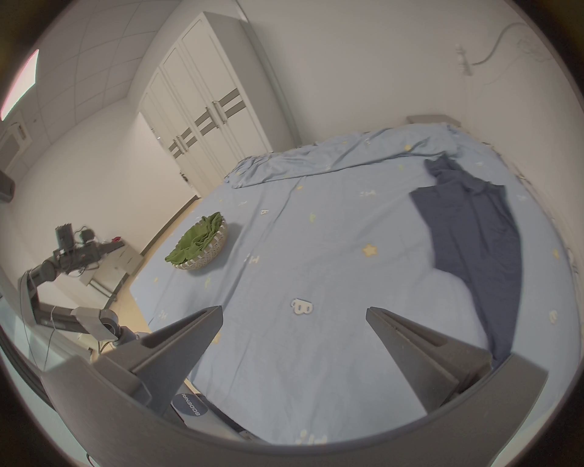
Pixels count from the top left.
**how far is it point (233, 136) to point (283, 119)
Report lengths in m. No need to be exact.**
0.56 meters.

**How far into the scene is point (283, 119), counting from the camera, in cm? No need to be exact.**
144 centimeters.

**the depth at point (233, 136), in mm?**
1329 millimeters.

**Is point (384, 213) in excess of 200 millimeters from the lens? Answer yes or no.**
Yes.

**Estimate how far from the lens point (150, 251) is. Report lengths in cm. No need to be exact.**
253 centimeters.

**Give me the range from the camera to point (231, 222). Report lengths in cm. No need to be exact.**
69 centimeters.

